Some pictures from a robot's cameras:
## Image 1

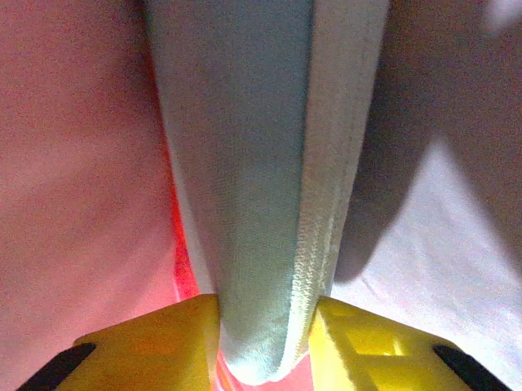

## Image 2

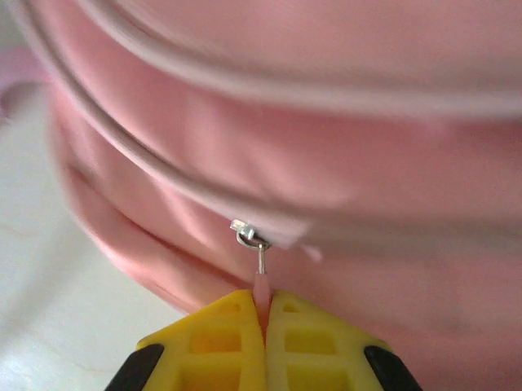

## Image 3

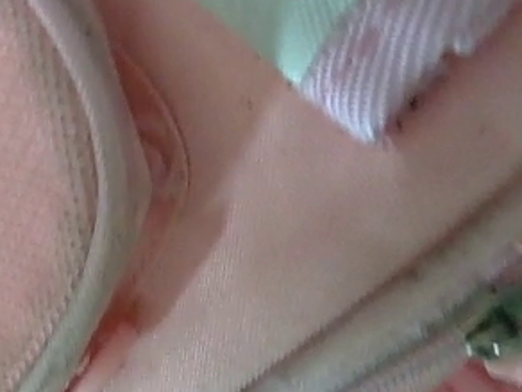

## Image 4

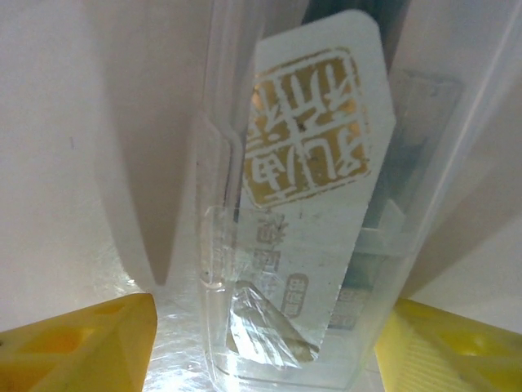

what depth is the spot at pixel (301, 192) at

I'd say 6.7 cm.

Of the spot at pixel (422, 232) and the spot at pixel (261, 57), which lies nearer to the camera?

Closer: the spot at pixel (261, 57)

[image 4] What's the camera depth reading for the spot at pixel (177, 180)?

Around 7.4 cm.

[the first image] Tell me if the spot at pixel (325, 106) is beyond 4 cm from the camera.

yes

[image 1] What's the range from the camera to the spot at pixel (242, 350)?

Its depth is about 9.5 cm.

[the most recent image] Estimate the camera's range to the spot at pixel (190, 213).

It's about 7.8 cm away.

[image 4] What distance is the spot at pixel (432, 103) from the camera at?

Roughly 6.4 cm from the viewpoint.

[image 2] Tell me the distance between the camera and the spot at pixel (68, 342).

It's 19.5 cm away.

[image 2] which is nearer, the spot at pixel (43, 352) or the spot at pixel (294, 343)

The spot at pixel (294, 343) is closer.

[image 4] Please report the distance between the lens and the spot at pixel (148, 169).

Looks like 7.3 cm.

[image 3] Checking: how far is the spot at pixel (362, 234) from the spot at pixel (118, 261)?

It's about 3.6 cm.

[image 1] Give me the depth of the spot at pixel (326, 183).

That's 7.1 cm.

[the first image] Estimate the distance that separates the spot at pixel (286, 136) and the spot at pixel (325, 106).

The distance is about 1.0 cm.

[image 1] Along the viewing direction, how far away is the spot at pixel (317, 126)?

6.5 cm from the camera.

